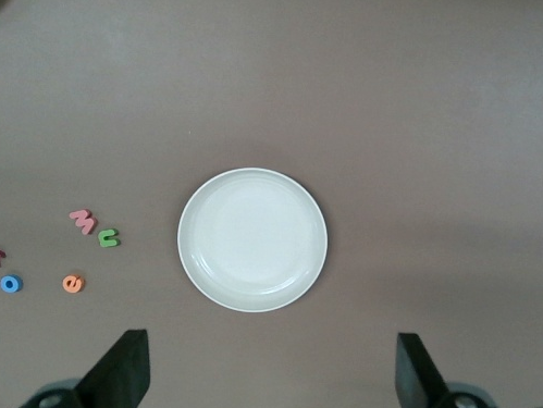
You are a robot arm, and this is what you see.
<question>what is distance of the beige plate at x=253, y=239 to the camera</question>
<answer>58.5 cm</answer>
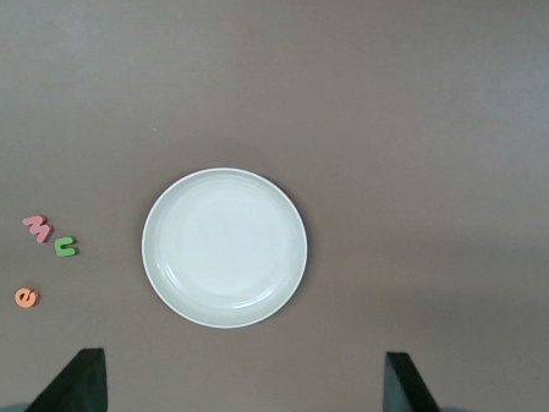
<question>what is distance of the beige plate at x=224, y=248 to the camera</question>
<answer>59.2 cm</answer>
